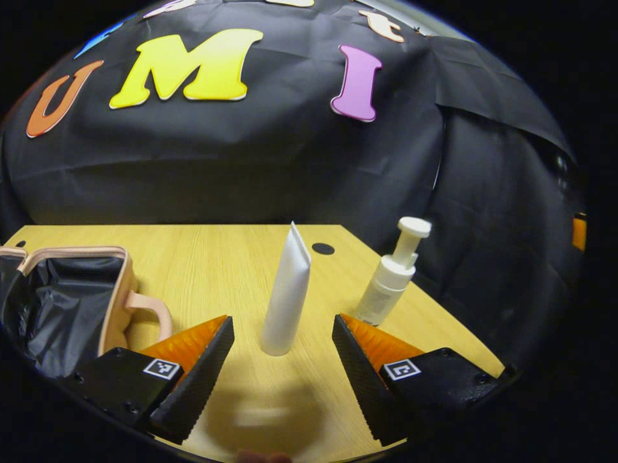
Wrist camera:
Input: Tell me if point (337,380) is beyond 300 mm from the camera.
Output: no
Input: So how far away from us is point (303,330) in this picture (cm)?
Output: Along the camera's viewing axis, point (303,330) is 22.6 cm out.
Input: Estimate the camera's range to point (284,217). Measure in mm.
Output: Looking through the camera, point (284,217) is about 520 mm away.
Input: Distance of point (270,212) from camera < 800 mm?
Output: yes
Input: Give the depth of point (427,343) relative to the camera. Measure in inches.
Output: In this image, the depth of point (427,343) is roughly 9.0 in.
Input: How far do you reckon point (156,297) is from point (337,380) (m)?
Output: The estimated distance from point (337,380) to point (156,297) is 0.265 m.
